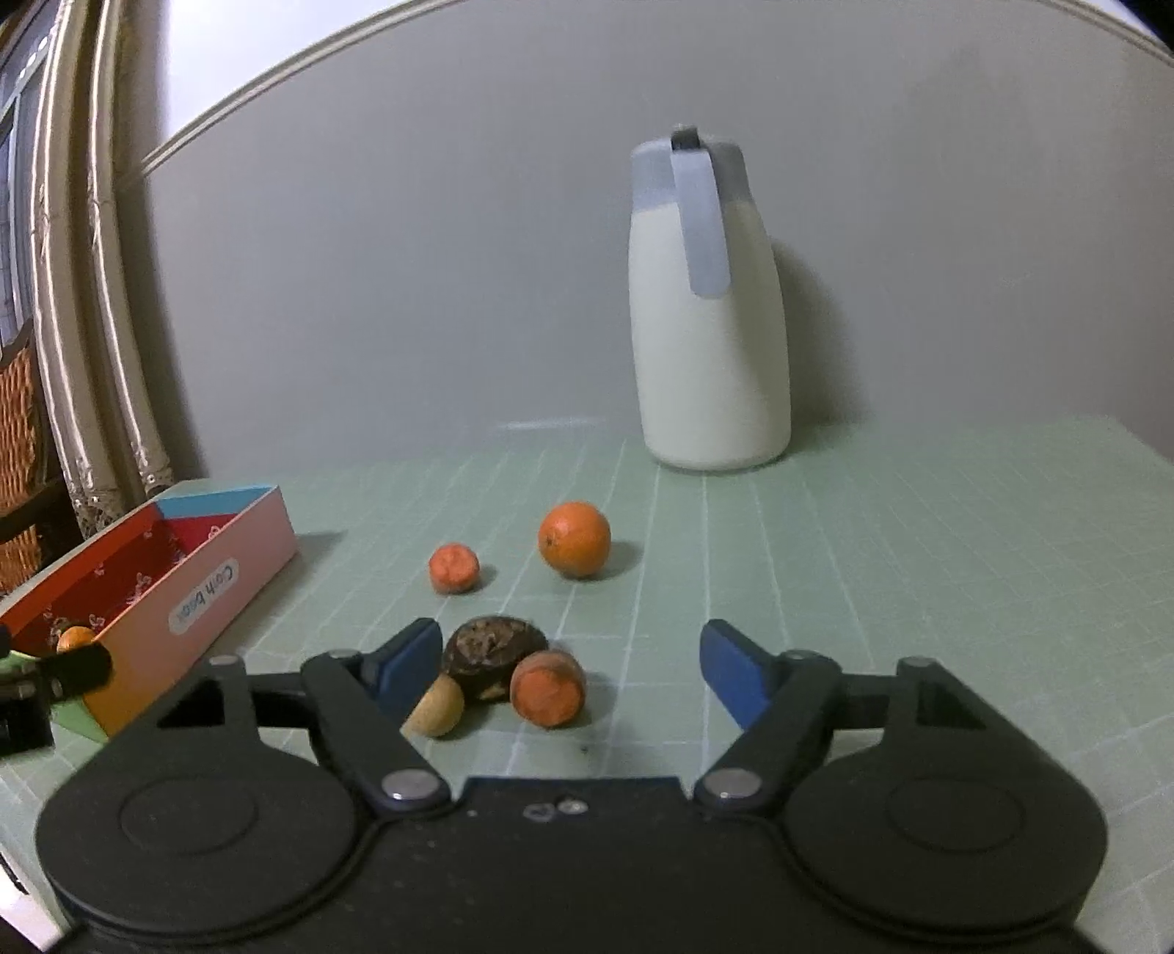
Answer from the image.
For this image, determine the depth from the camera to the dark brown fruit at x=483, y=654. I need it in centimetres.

22.2 cm

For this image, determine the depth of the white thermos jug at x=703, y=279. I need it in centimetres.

32.3 cm

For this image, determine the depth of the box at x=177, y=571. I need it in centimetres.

25.6 cm

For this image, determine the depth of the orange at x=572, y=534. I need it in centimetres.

29.6 cm

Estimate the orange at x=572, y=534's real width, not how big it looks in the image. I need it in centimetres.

4.0 cm

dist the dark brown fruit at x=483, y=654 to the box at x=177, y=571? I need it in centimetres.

19.9 cm

